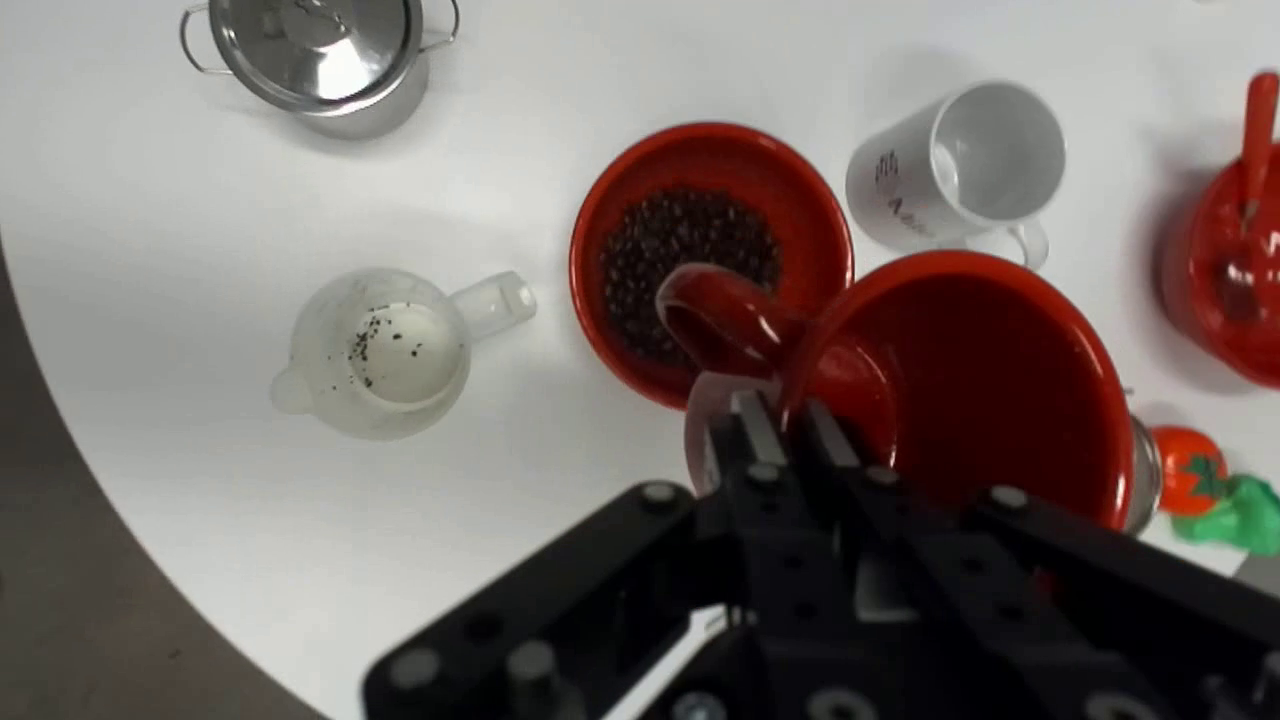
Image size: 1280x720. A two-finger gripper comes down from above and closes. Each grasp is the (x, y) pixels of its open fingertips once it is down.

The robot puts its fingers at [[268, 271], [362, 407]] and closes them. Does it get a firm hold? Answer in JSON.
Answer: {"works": false, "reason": "finger_hits_object"}

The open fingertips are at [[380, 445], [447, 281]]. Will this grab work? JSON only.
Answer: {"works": true}

